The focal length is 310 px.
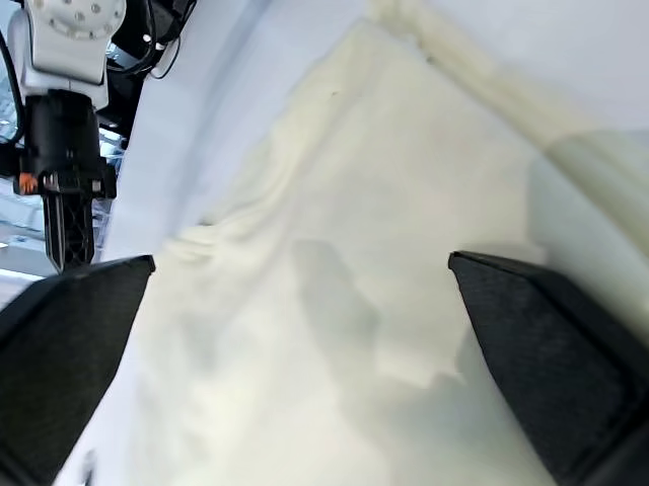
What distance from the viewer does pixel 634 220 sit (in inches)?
2.86

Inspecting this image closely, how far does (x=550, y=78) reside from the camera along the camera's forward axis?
0.10 metres

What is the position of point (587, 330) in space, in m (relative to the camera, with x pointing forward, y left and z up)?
(0.053, -0.045, -0.013)

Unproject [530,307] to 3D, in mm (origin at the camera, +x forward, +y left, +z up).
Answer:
(63, -42, -10)

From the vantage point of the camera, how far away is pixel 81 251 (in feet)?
0.73

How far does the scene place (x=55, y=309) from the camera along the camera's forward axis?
0.199ft

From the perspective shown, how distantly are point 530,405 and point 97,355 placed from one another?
0.10 metres

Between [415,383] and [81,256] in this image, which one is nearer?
[415,383]

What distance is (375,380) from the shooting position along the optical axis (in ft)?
0.36

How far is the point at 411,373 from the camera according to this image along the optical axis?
0.10 meters

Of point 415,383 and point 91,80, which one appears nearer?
point 415,383

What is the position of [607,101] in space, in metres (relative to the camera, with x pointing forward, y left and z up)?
(0.084, -0.079, 0.043)

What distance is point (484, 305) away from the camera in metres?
0.08

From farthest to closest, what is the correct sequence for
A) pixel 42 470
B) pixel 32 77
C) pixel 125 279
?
1. pixel 32 77
2. pixel 125 279
3. pixel 42 470

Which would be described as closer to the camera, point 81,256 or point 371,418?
point 371,418

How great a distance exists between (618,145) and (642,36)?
0.04m

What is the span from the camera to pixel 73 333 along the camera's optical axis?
6.5 cm

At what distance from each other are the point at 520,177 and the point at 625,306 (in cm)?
4.2

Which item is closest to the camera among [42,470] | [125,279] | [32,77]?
[42,470]

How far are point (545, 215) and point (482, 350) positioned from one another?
4.1cm

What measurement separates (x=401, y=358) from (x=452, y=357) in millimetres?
18

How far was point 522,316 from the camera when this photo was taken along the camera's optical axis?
6.5 cm
